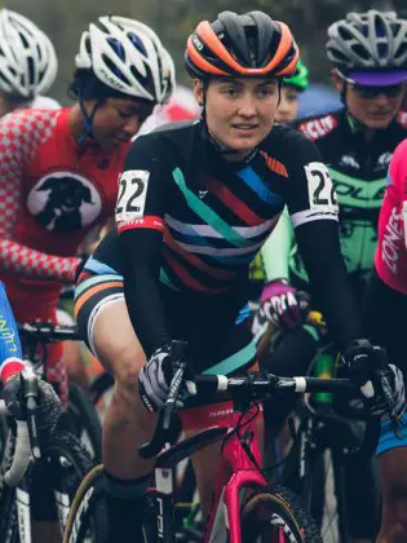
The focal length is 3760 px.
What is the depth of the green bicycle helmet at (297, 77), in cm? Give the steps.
Edges: (302, 61), (284, 84)
True size ≈ 18.2 cm
Apparent size = √((302 − 284)² + (84 − 61)²) = 29 px
Distance from the camera = focal length × true size ÷ apparent size = 3760 × 18.2 ÷ 29 = 2359.7 cm
